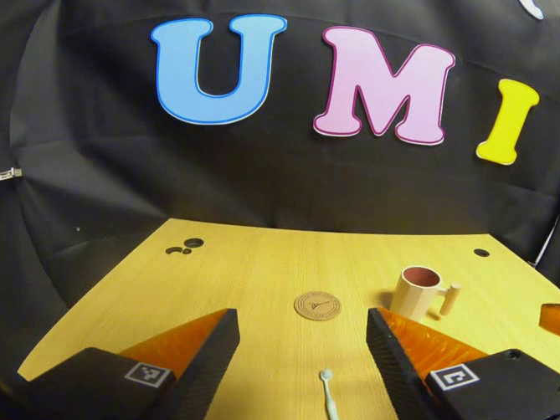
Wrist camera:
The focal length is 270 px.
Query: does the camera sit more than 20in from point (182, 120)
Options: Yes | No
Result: Yes
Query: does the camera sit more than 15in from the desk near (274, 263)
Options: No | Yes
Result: Yes
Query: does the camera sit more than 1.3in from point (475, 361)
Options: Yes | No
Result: Yes
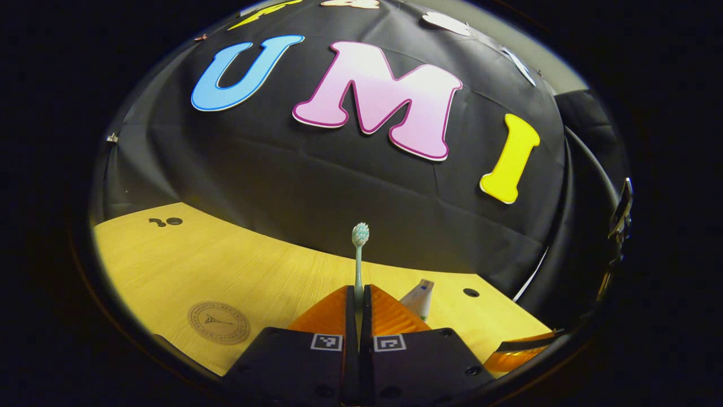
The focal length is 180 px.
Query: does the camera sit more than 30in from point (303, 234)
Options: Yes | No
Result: No
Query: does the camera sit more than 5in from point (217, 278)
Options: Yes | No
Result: Yes
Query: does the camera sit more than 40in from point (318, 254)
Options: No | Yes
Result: No
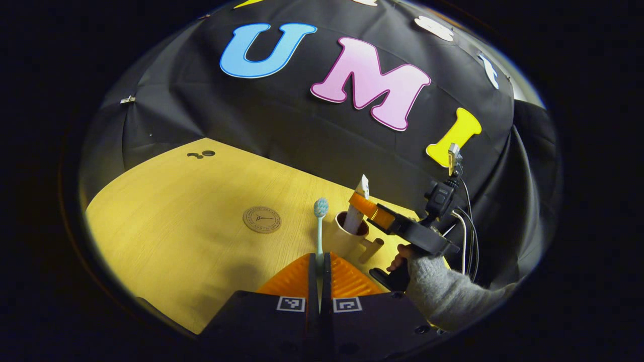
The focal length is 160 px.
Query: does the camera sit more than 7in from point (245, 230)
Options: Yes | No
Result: Yes
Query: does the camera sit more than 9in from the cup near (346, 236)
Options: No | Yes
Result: Yes
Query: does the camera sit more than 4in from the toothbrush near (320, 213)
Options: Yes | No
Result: Yes
